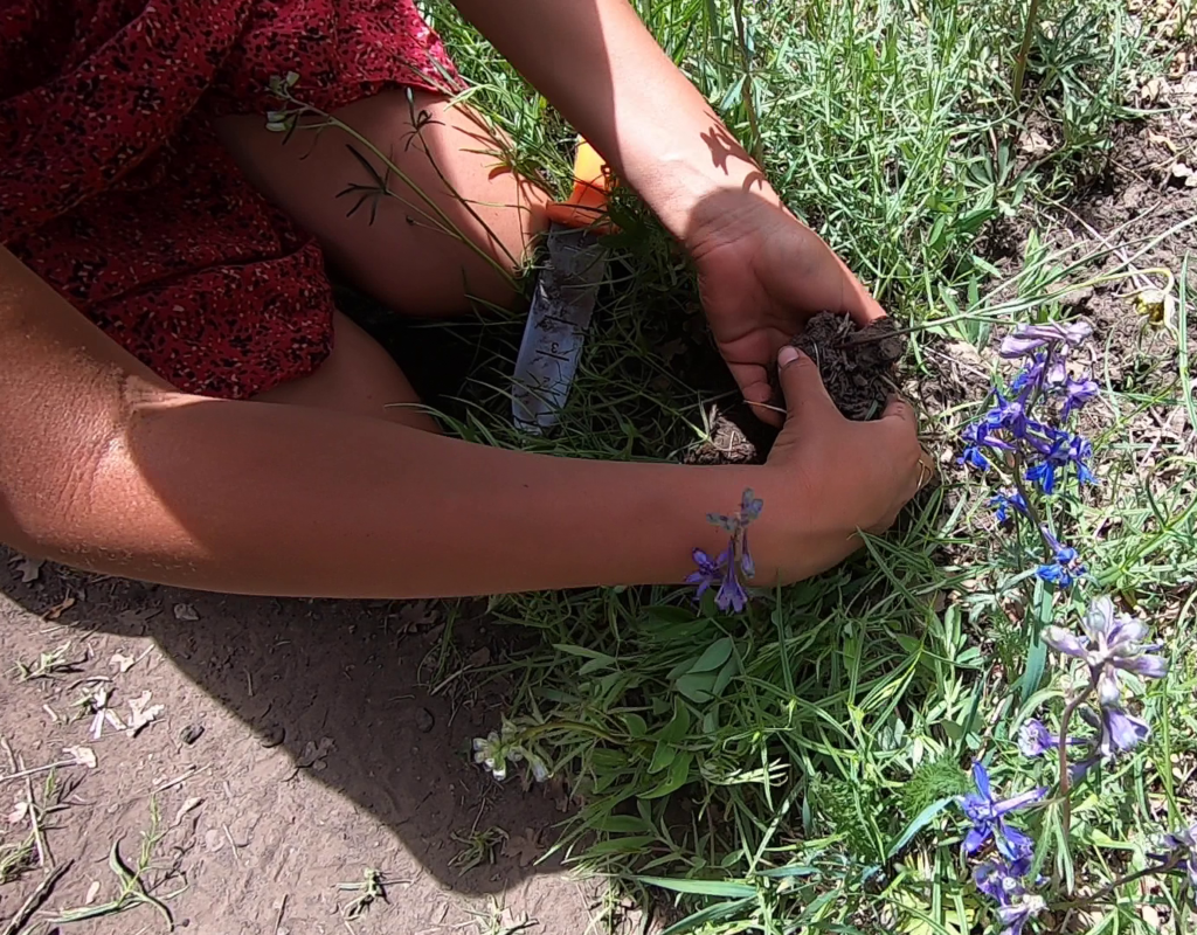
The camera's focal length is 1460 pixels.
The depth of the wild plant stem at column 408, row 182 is 60.2 centimeters.
